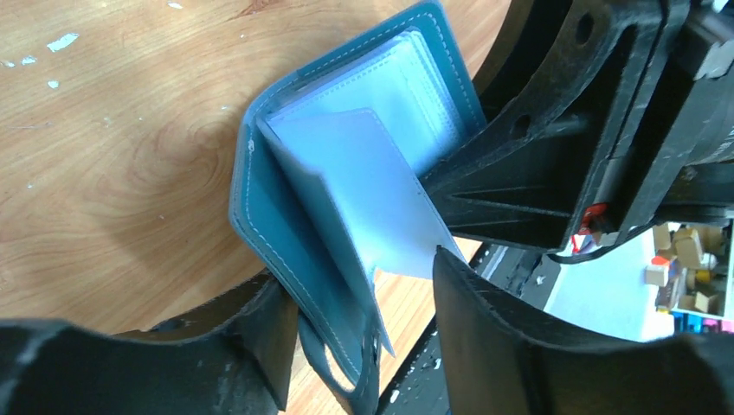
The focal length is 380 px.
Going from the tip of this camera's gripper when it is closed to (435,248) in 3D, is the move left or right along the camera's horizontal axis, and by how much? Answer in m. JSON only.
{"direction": "right", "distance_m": 0.025}

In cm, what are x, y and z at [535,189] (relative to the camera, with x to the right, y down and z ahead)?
(6.5, -0.9, 15.1)

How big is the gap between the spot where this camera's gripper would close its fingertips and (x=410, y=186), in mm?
35

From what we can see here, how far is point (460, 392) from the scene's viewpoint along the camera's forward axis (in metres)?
0.104

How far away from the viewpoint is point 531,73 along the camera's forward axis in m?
0.145

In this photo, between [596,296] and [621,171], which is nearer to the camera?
[621,171]

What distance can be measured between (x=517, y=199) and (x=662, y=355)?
0.120 meters

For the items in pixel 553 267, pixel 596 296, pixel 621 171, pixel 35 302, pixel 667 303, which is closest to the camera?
pixel 35 302

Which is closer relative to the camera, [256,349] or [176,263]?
[256,349]

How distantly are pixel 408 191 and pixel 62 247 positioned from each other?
0.364ft

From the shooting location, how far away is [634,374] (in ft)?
0.136

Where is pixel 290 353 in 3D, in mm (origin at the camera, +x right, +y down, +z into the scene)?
(-26, 45, 118)

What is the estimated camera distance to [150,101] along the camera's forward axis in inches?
5.06

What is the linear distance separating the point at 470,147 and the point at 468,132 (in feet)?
0.046

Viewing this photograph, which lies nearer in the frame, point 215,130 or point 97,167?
point 97,167

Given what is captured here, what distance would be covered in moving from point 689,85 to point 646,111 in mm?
17

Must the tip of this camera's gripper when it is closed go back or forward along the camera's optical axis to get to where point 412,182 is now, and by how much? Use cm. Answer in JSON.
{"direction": "back", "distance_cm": 2.0}

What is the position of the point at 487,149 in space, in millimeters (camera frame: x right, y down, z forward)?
(41, -23, 136)

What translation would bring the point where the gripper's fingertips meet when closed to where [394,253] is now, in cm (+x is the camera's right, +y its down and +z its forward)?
(1.0, 0.0, 0.0)

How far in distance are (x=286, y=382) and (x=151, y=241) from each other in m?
0.068

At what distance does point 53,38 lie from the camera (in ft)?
0.362

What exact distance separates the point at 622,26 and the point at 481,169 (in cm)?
6.2

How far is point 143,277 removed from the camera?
5.08 inches

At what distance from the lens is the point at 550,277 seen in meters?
0.369

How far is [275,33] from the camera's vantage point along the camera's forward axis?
0.160m

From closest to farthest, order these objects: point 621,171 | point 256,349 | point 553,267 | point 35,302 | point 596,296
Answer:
point 256,349, point 35,302, point 621,171, point 553,267, point 596,296

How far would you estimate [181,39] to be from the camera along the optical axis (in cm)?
13.5
